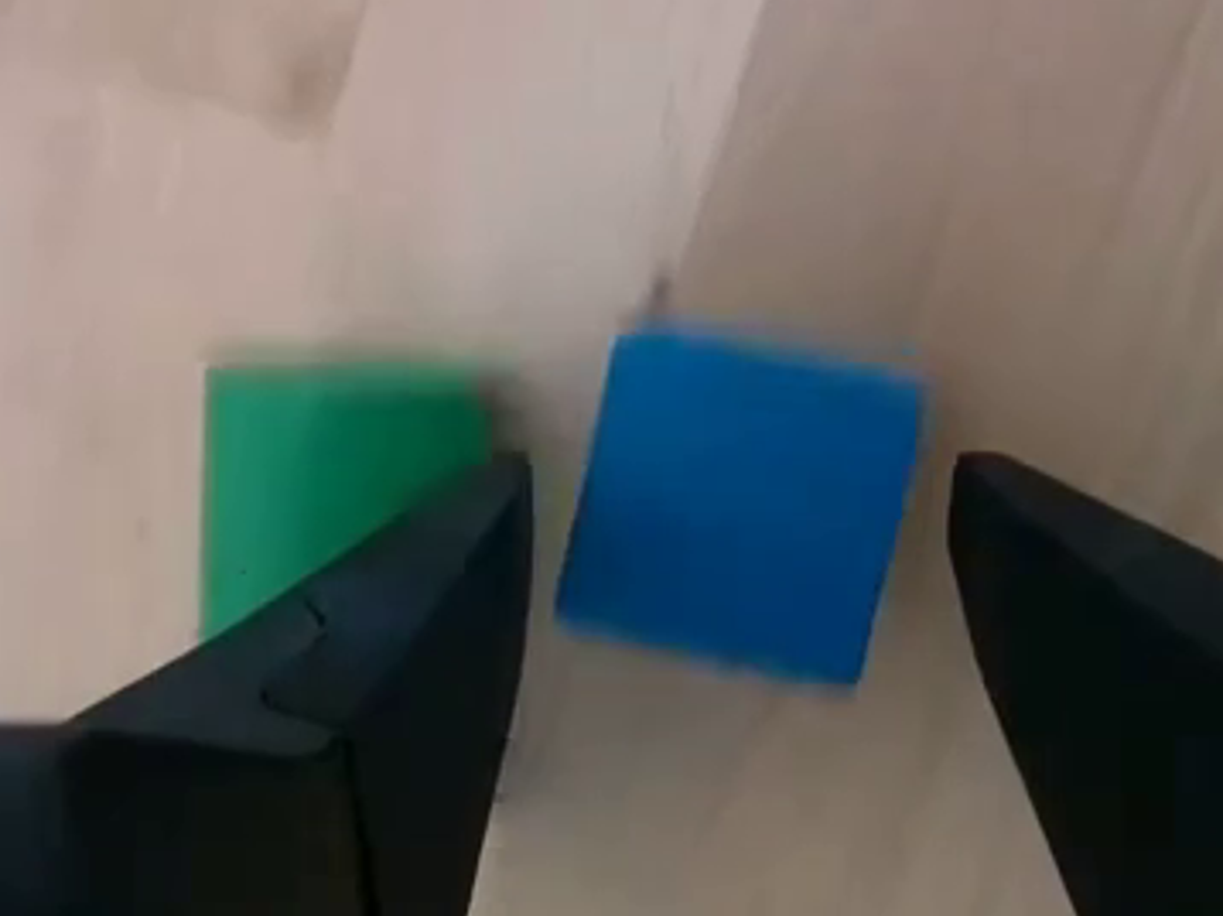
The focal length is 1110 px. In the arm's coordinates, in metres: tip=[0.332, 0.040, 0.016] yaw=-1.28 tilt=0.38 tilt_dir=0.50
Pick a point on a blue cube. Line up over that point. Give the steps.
Blue cube: at (739, 504)
Spot straight below the gripper: (739, 518)
Error right in the picture ≈ 0.001 m
Error up in the picture ≈ 0.002 m
Picture right, in the arm's axes = (cos(yaw), sin(yaw)) = (cos(-1.28), sin(-1.28)) = (0.287, -0.958)
Picture up, in the arm's axes = (-sin(yaw), cos(yaw)) = (0.958, 0.287)
Move = error right * picture right + error up * picture up = 0.001 * (0.287, -0.958) + 0.002 * (0.958, 0.287) = (0.002, 0.000) m
Goal = tip + move = (0.332, 0.040) + (0.002, 0.000) = (0.334, 0.040) m
Distance to move = sqrt(0.002^2 + 0.000^2) = 0.002 m
Lined up before the move (within 0.02 m)? 0.002 < 0.02, so yes
